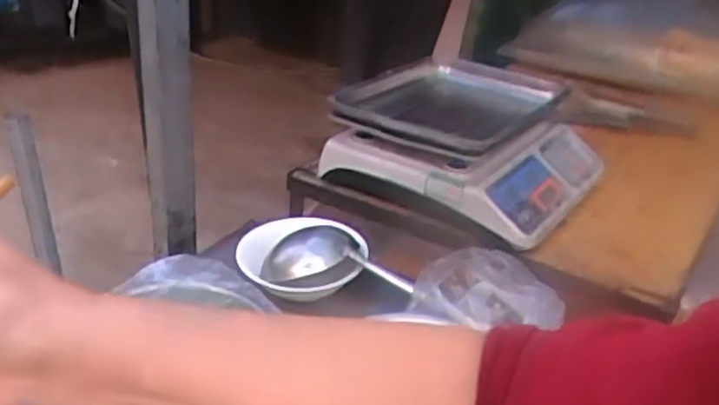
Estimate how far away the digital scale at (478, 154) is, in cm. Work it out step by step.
Opposite edges: (333, 93), (592, 187)
Actual size ≈ 42.1 cm
Apparent size = sqrt((592 - 333)^2 + (187 - 93)^2) = 276 px
Focal length ≈ 690 px
Depth = focal length * actual size / apparent size = 690 * 42.1 / 276 = 105.2 cm
